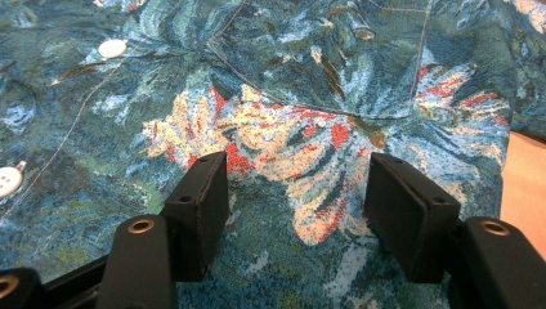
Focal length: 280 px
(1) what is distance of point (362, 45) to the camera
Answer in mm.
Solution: 154 millimetres.
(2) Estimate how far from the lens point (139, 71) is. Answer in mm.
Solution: 146 millimetres.
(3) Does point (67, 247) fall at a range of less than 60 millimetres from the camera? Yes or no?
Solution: No.
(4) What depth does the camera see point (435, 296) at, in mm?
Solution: 82 millimetres.
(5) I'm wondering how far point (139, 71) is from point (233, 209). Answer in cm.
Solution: 9.8 centimetres.
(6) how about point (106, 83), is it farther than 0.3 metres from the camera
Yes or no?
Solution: No.
